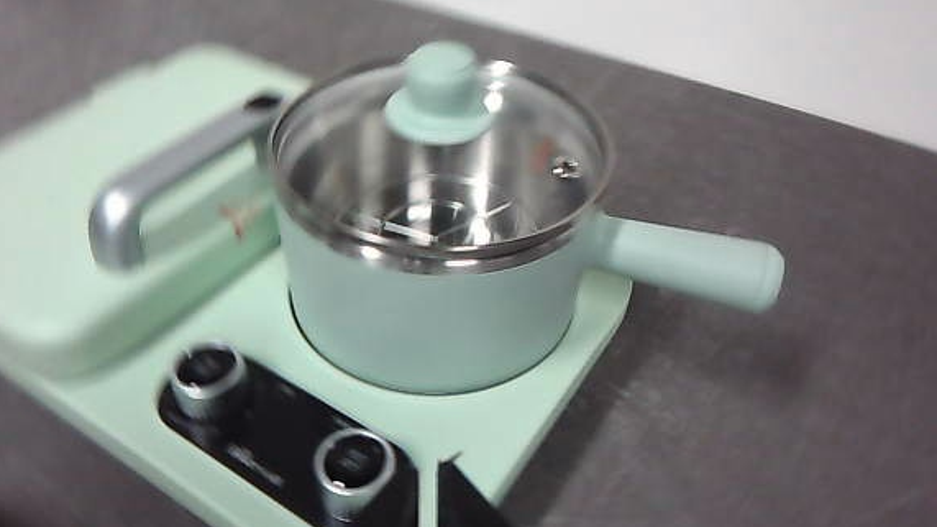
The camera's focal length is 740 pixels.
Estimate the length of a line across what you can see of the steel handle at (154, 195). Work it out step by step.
True span ≈ 12.4 cm
Edges: (93, 252), (264, 94)
Span in the image = √((264 − 93)² + (252 − 94)²) = 233 px
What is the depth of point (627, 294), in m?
0.406
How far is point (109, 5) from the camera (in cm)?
77.5
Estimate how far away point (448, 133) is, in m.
0.319
